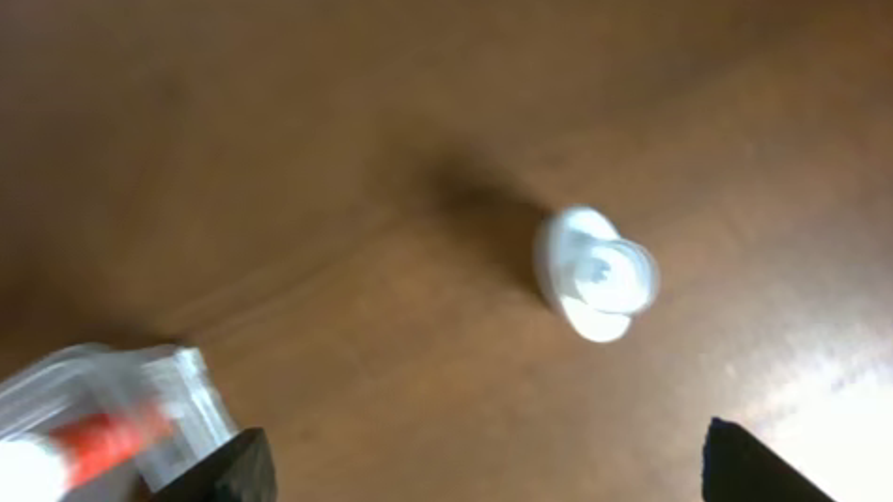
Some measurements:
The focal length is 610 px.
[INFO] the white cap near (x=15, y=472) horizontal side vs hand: left
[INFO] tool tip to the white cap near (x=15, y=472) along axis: 4.1 inches
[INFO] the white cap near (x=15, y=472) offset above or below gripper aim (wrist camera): down: 4.4 inches
